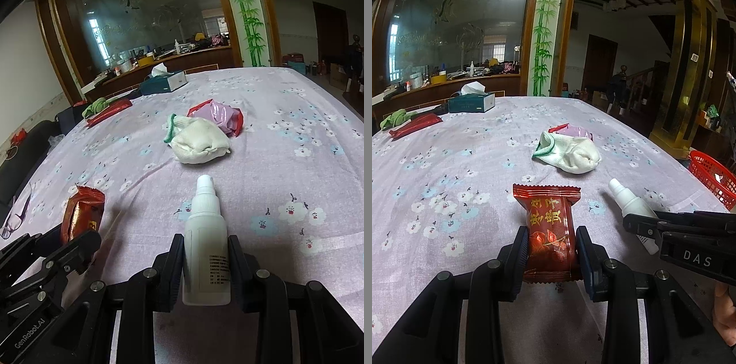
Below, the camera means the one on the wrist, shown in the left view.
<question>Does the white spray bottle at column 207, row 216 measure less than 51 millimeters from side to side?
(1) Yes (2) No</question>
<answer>1</answer>
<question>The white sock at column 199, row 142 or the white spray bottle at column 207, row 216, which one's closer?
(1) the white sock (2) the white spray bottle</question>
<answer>2</answer>
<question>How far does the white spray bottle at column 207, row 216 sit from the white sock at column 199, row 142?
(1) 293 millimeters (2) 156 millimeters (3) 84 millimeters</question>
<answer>3</answer>
